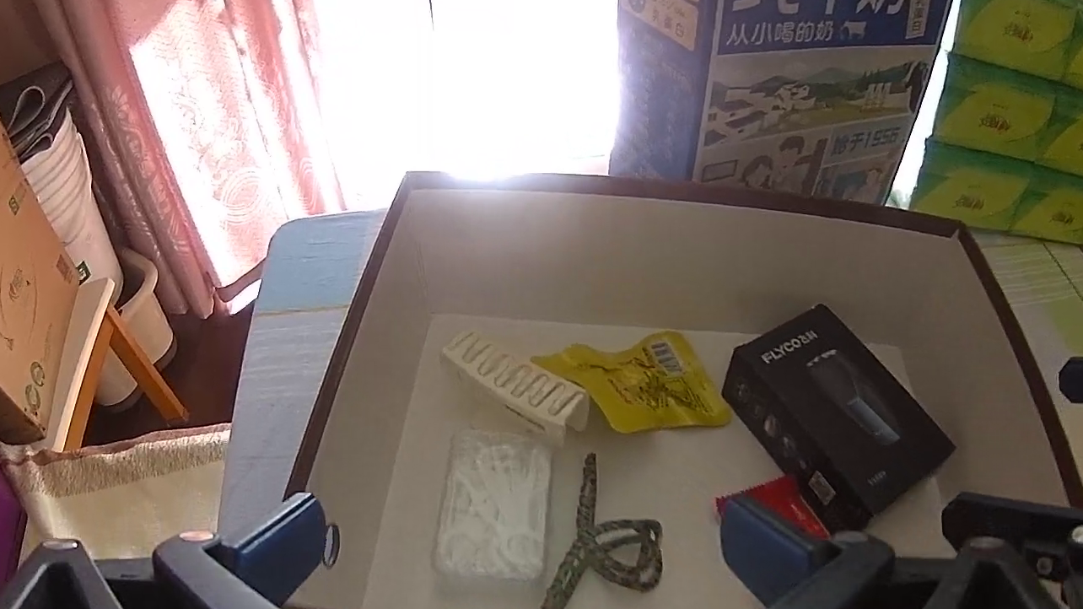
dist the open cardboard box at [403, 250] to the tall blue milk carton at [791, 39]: 24.8 cm
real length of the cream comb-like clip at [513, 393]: 8.8 cm
